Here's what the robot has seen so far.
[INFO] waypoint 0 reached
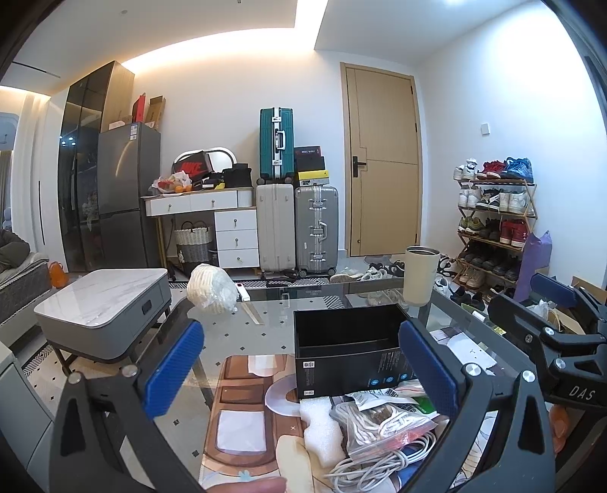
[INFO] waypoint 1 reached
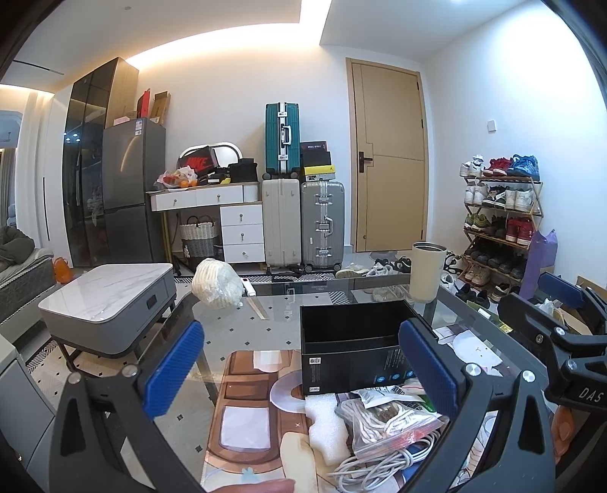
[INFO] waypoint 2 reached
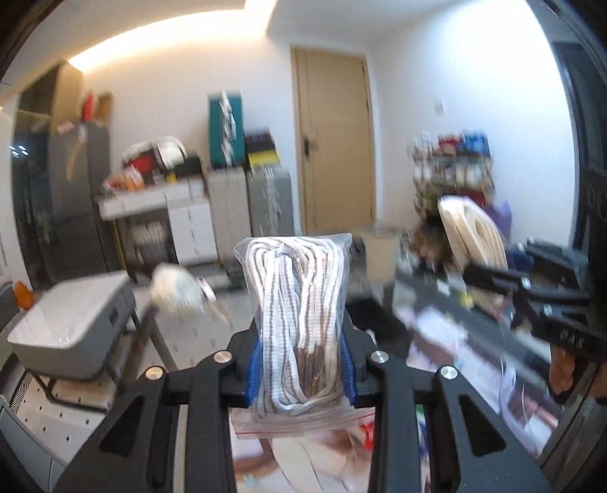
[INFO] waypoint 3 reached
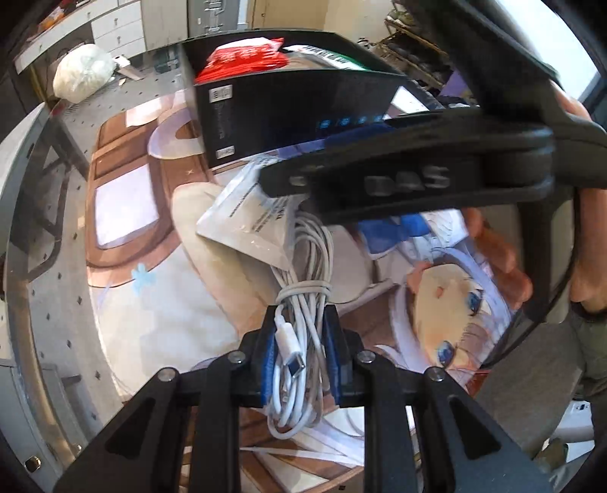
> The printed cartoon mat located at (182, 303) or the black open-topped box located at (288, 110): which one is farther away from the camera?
black open-topped box
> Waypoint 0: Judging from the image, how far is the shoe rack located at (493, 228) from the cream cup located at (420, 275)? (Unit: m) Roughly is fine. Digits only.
1.4
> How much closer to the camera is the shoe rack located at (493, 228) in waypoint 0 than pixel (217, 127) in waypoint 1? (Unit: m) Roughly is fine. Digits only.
0.7
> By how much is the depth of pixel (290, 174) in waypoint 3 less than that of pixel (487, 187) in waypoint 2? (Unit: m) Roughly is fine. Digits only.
1.0
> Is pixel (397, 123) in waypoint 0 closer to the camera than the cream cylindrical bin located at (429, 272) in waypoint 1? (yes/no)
no
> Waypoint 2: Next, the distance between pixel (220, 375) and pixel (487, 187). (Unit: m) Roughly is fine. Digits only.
1.7
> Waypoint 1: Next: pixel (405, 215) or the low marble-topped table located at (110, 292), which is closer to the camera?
low marble-topped table located at (110, 292)
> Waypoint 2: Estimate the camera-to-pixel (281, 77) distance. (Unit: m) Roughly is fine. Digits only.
1.9
